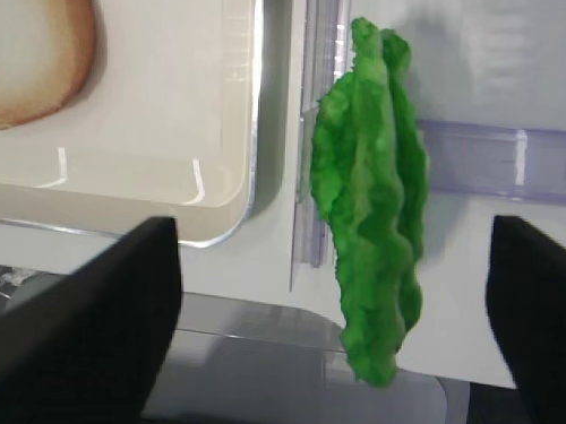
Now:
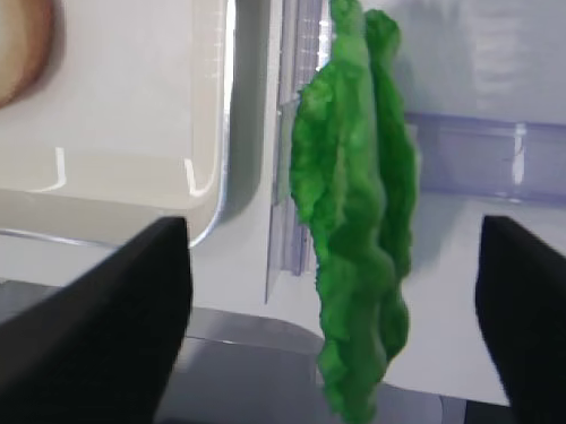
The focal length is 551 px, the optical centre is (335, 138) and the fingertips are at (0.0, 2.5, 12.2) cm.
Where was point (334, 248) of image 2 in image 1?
[362, 233]
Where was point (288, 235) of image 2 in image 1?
[307, 231]
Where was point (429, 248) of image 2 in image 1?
[434, 242]
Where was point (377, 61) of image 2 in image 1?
[392, 77]
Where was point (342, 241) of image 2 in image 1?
[368, 227]
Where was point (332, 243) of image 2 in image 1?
[360, 229]
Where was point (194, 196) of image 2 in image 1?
[222, 194]
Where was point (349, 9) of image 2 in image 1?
[370, 35]
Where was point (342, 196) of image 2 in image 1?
[361, 192]
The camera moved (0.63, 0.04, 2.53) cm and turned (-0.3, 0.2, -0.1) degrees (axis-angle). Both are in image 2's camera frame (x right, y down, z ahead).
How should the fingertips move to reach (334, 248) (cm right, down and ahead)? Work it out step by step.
Same point in image 1: (362, 233)
Lens distortion: small
With the camera's turn undone = (362, 233) rotated by (0.3, -0.2, 0.1) degrees = (360, 230)
Shift in x = 360 - 334 = 26 px
Pixels from centre = 360 - 335 = 25 px
Depth = (focal length * move right - pixels from centre * move ahead) / shift = (551 * 0.63 - 25 * 2.53) / 26 = (347.13 - 63.25) / 26 = 283.88 / 26 = 10.9 cm
Right of the camera = (x - centre x) * depth / focal length = (334 - 335) * 10.9 / 551 = 0.0 cm
Down from the camera = (y - centre y) * depth / focal length = (248 - 138) * 10.9 / 551 = 2.2 cm
From the fingertips = (right, down, depth) - fingertips = (0.0, 2.2, 10.9) - (0.0, 2.5, 12.2) = (0.0, -0.3, -1.3) cm
Between the fingers? yes
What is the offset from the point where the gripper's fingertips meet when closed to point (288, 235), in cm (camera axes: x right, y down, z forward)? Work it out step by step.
Same point in image 1: (307, 231)
Lens distortion: small
With the camera's turn undone = (307, 231) rotated by (0.3, -0.2, 0.1) degrees = (305, 228)
Shift in x = 305 - 288 = 17 px
Pixels from centre = 305 - 335 = -30 px
Depth = (focal length * move right - pixels from centre * move ahead) / shift = (551 * 0.63 - (-30) * 2.53) / 17 = (347.13 - (-75.9)) / 17 = 423.03 / 17 = 24.9 cm
Right of the camera = (x - centre x) * depth / focal length = (288 - 335) * 24.9 / 551 = -2.1 cm
Down from the camera = (y - centre y) * depth / focal length = (235 - 138) * 24.9 / 551 = 4.4 cm
From the fingertips = (right, down, depth) - fingertips = (-2.1, 4.4, 24.9) - (0.0, 2.5, 12.2) = (-2.1, 1.9, 12.7) cm
Between the fingers? no
